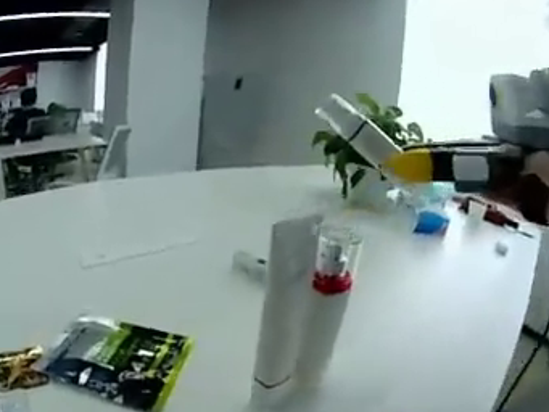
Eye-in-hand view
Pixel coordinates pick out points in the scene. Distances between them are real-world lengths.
The segment joining point [263, 95] and point [86, 44] has a length of 3.739 metres.
By my estimate, point [197, 70] is 3.048 metres from the camera.
Checking point [153, 205] against point [380, 277], the farther from the camera turns out to be point [153, 205].
Point [345, 168] has a depth from the camera of 1.072 metres.
Between point [263, 95] and point [23, 224], the lens is nearest to point [23, 224].
The camera sees point [86, 44] at a depth of 4.762 metres.
Point [197, 70] lies at a distance from point [153, 205] of about 2.601 metres.
